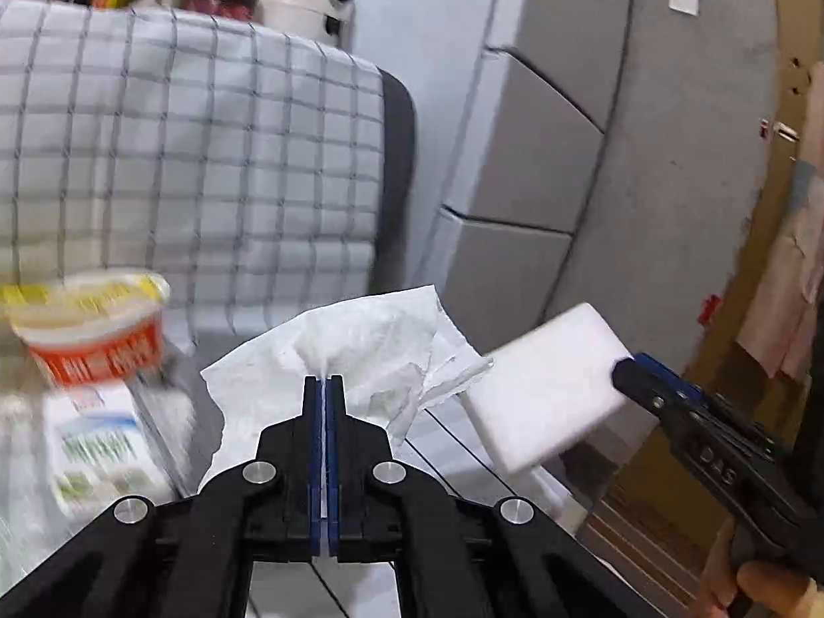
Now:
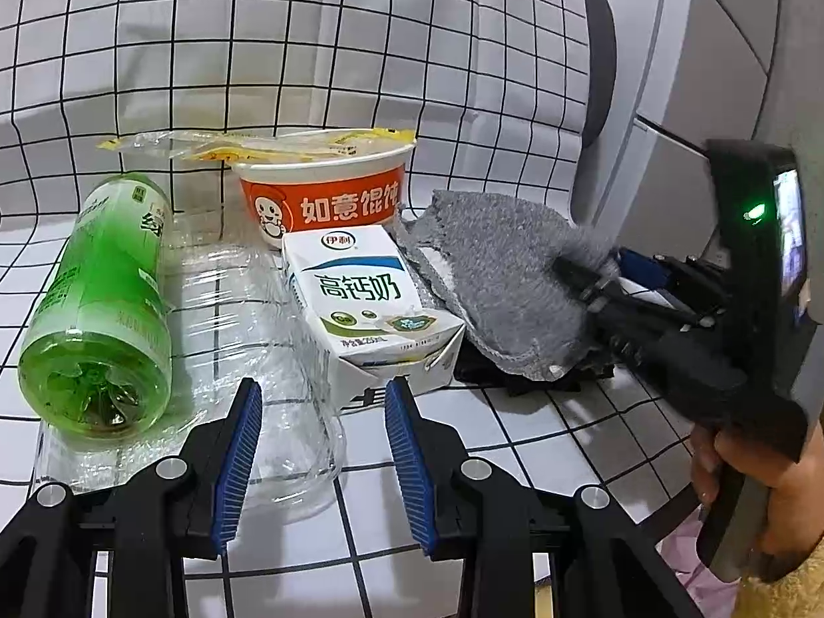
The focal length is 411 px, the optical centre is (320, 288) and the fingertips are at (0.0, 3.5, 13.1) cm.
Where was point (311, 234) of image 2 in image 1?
[68, 393]
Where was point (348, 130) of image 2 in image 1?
[119, 277]
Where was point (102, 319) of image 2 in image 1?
out of view
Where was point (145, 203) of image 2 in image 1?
out of view
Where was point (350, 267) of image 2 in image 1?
[92, 426]
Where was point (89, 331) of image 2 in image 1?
out of view
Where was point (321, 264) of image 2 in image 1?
[69, 424]
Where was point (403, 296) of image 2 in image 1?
[132, 452]
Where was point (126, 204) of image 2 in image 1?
out of view
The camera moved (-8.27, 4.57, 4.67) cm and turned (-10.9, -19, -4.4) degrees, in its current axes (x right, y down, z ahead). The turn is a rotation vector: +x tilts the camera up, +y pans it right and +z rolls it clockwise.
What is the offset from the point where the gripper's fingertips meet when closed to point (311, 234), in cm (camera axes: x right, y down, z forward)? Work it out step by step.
Same point in image 1: (68, 393)
Lens distortion: too large to triangulate
Depth by eye: about 23.9 cm
Right of the camera = (x - centre x) * depth / focal length = (311 - 320) * 23.9 / 411 = -0.5 cm
Down from the camera = (y - centre y) * depth / focal length = (234 - 288) * 23.9 / 411 = -3.1 cm
From the fingertips = (right, down, depth) - fingertips = (-0.5, -3.1, 23.9) - (0.0, 3.5, 13.1) = (-0.5, -6.6, 10.8) cm
Between the fingers? no
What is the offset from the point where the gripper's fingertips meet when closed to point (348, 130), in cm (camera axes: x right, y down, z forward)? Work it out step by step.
Same point in image 1: (119, 277)
Lens distortion: too large to triangulate
Depth by eye: about 32.9 cm
Right of the camera: about 2.3 cm
Down from the camera: about -13.4 cm
From the fingertips = (right, down, depth) - fingertips = (2.3, -13.4, 32.9) - (0.0, 3.5, 13.1) = (2.3, -16.9, 19.8) cm
Between the fingers? no
